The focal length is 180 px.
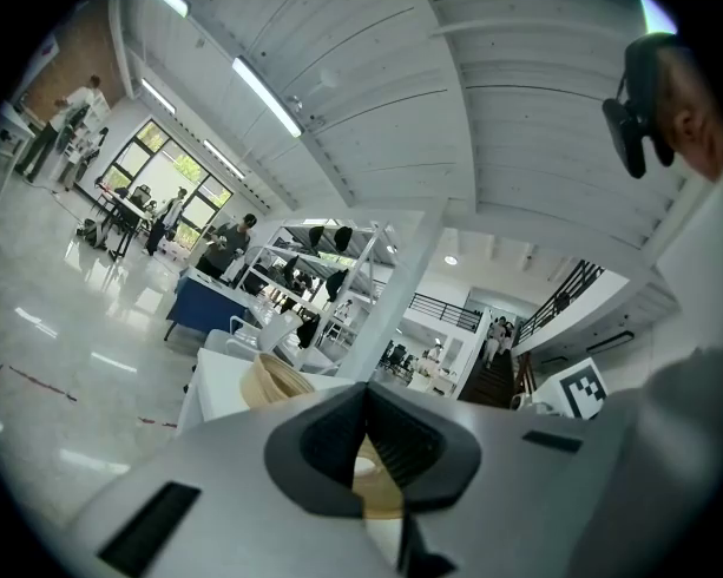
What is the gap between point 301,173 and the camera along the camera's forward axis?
2.873 m

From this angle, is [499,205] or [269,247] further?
[269,247]

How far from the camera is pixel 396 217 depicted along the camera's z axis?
241.0 cm

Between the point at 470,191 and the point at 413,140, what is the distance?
2.572ft

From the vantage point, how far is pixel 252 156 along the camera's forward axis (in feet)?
9.374

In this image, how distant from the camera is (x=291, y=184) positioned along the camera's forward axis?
3.327m

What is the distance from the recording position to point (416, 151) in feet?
5.256

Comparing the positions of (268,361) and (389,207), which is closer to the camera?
(268,361)

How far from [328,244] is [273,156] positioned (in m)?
2.305

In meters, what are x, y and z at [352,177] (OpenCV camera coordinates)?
(-0.144, -1.685, 2.443)

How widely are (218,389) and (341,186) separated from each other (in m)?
2.938

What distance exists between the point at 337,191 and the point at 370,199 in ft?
1.747

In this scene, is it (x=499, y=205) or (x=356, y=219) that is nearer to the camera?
(x=499, y=205)

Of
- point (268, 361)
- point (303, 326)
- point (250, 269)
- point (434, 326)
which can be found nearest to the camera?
point (268, 361)

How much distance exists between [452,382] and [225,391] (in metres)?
3.209

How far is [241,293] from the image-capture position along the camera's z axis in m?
2.148

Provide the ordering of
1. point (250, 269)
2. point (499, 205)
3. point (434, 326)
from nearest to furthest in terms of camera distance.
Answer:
point (499, 205) → point (250, 269) → point (434, 326)

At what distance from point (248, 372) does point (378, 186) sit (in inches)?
105.69

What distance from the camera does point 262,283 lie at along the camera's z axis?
110.81 inches

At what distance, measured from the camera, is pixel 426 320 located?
6.245 meters

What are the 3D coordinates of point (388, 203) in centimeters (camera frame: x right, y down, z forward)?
(39.1, -124.5, 243.2)

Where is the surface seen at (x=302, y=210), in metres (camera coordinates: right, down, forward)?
(-1.327, -1.775, 3.736)

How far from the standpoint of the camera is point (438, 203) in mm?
1939
